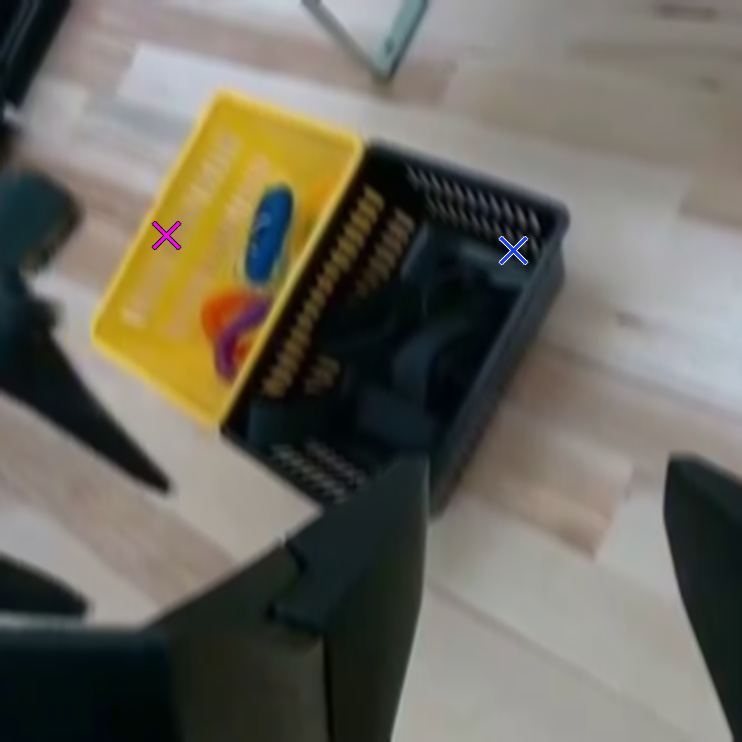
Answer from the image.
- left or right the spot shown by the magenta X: left
